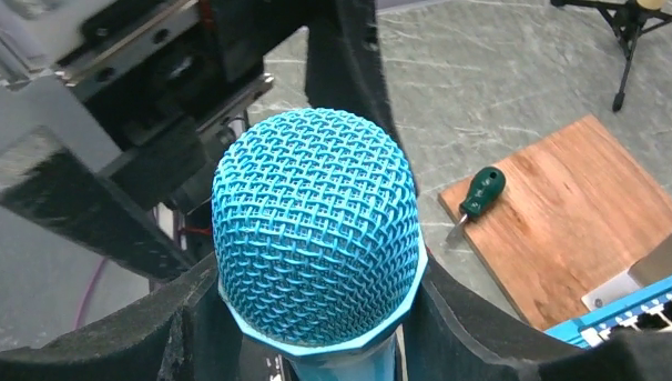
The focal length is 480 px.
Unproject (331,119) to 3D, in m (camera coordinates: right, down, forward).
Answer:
(-0.001, -0.015, 0.100)

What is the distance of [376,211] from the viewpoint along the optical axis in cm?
9.0

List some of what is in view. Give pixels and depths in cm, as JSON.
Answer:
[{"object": "blue microphone", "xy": [313, 221], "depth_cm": 8.6}]

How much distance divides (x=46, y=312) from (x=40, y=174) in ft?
1.600

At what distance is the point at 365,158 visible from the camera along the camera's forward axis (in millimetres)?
93

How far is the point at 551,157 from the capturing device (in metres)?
0.558

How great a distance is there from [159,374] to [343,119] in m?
0.058

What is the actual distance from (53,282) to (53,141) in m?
0.494

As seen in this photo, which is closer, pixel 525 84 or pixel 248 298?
pixel 248 298

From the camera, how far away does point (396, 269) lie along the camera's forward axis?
0.097 metres

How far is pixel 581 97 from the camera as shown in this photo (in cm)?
60.8

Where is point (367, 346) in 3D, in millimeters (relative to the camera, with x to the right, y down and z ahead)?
(6, 32, 99)

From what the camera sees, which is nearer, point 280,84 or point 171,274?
point 171,274

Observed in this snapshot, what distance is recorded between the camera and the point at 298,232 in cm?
8.6

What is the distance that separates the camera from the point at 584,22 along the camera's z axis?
665 mm

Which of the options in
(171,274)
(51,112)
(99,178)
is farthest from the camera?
(51,112)

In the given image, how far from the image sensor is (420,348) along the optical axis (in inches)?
3.68

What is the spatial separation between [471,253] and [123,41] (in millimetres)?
450
